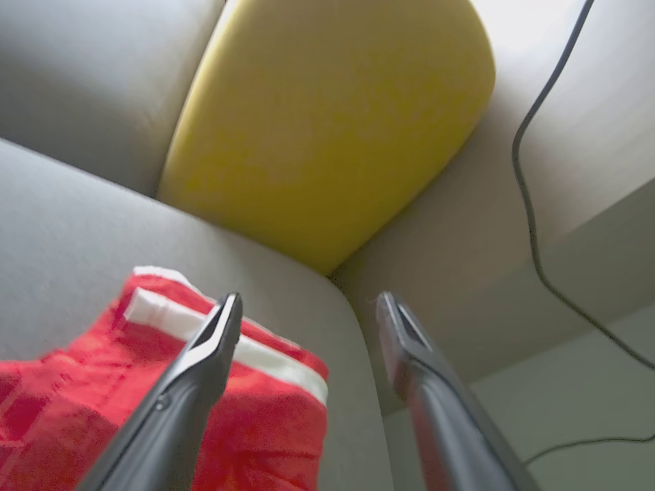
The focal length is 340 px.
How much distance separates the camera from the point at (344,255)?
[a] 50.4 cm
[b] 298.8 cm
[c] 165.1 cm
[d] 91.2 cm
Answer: a
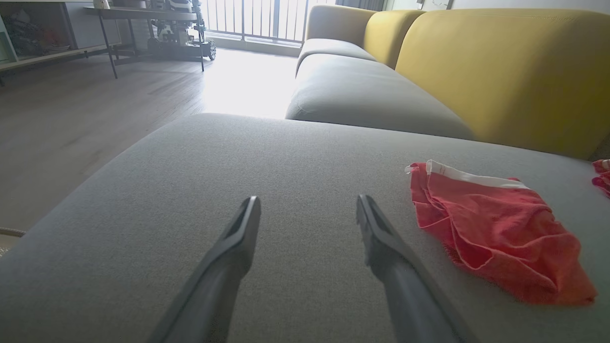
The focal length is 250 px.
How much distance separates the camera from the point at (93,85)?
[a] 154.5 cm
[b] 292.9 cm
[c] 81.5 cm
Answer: a
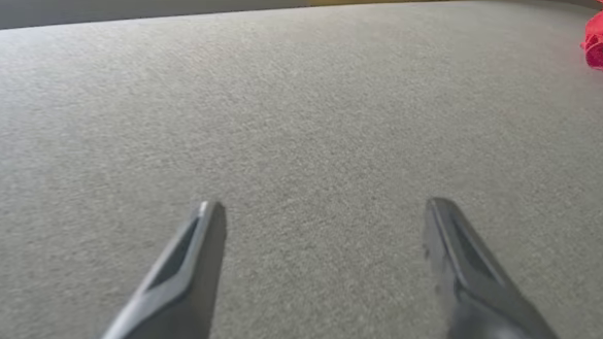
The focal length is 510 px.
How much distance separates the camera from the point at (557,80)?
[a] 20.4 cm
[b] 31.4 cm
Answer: b
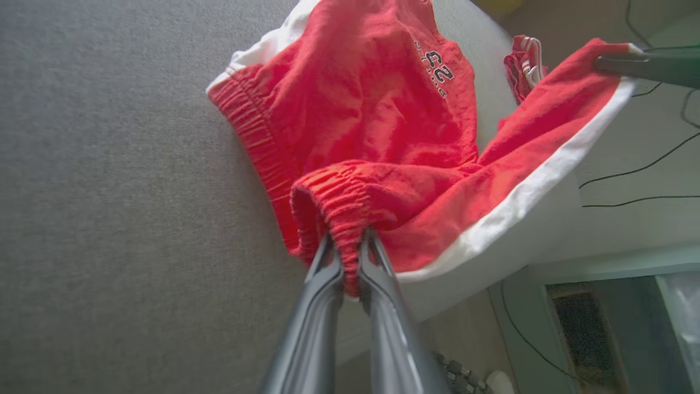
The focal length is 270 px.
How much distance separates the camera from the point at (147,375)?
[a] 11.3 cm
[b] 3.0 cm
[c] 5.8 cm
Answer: a
